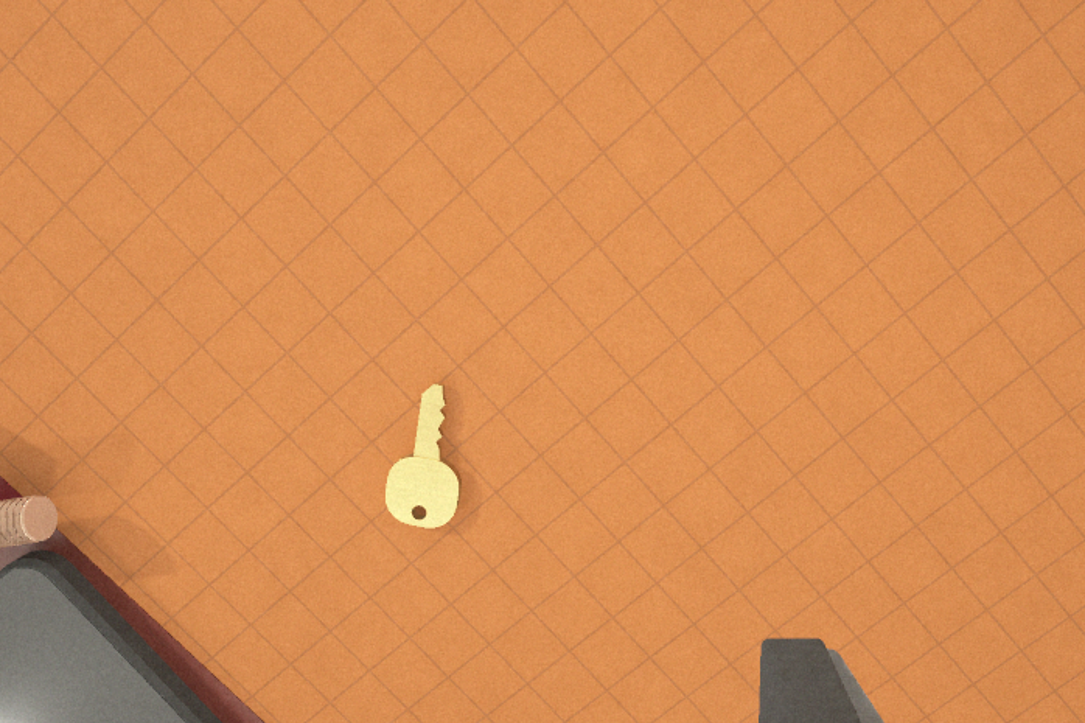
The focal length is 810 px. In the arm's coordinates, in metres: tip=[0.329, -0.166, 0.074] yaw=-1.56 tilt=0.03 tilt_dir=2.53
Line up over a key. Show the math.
Key: pixel (425, 471)
Spot straight below the gripper: (521, 420)
Gap right in the image ≈ -0.024 m
Gap up in the image ≈ -0.013 m
Image right, in the arm's axes = (cos(yaw), sin(yaw)) = (cos(-1.56), sin(-1.56)) = (0.011, -1.000)
Image up, in the arm's axes = (-sin(yaw), cos(yaw)) = (1.000, 0.011)
Move = gap right · image right + gap up · image up = -0.024 · (0.011, -1.000) + (-0.013) · (1.000, 0.011) = (-0.013, 0.024) m
Goal = tip + move = (0.329, -0.166) + (-0.013, 0.024) = (0.316, -0.142) m
Distance to move = √((-0.013)² + 0.024²) = 0.027 m
Lined up to begin with (within 0.02 m)? 0.027 ≥ 0.02, so no
